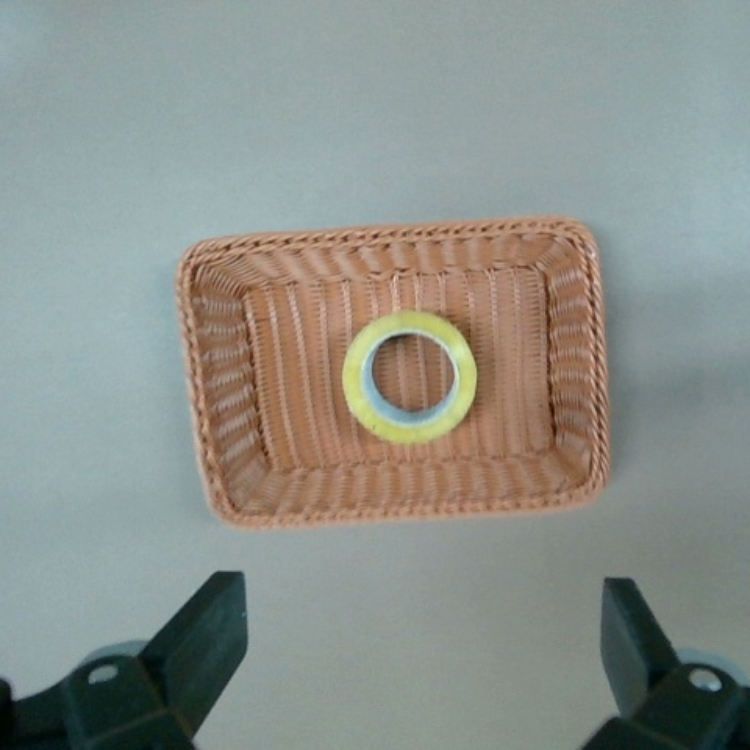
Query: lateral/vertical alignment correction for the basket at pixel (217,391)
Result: 202 millimeters left, 23 millimeters up
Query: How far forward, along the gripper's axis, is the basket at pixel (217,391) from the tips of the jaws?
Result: 357 millimeters
